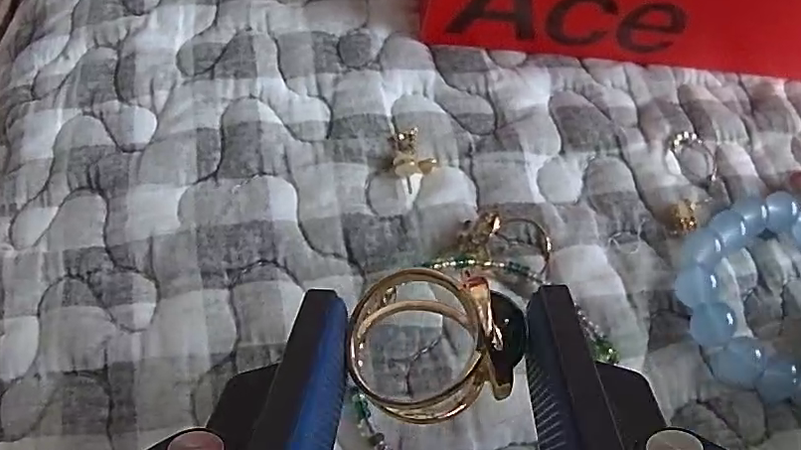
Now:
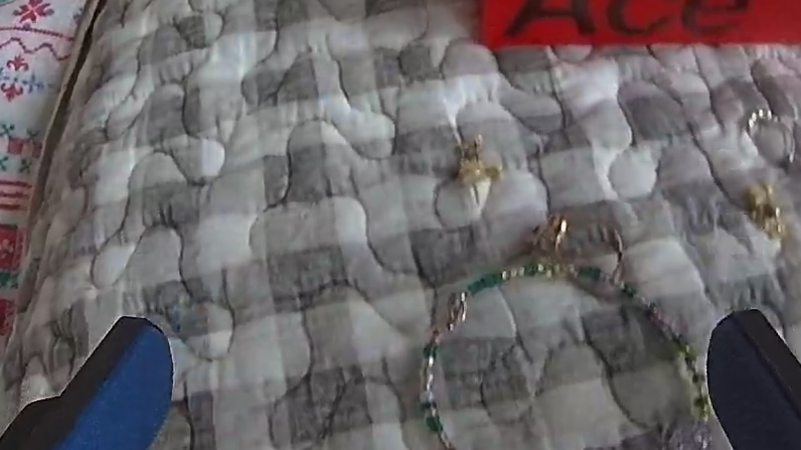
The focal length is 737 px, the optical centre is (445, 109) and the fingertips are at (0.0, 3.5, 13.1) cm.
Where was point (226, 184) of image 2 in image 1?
[157, 152]
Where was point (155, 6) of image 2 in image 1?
out of view
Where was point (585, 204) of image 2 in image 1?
[515, 204]
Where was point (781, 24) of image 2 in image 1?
[712, 50]
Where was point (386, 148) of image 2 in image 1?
[320, 131]
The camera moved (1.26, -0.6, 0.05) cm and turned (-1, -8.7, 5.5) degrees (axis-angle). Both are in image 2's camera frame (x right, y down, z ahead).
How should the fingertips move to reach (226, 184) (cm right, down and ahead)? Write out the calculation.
Same point in image 1: (157, 152)
Lens distortion: too large to triangulate
Estimated depth ≈ 18.5 cm
Right of the camera ≈ -5.7 cm
Down from the camera ≈ 1.9 cm
From the fingertips = (right, down, depth) − fingertips = (-5.7, 1.9, 18.5) − (0.0, 3.5, 13.1) = (-5.7, -1.6, 5.4) cm
Would the fingertips close on that exact spot? no
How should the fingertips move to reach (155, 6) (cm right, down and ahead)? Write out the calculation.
Same point in image 1: out of view, so can't triangulate
Estimated depth ≈ 23.0 cm
Right of the camera ≈ -9.6 cm
Down from the camera ≈ -3.4 cm
From the fingertips = (right, down, depth) − fingertips = (-9.6, -3.4, 23.0) − (0.0, 3.5, 13.1) = (-9.6, -6.9, 9.9) cm
Would the fingertips close on that exact spot? no
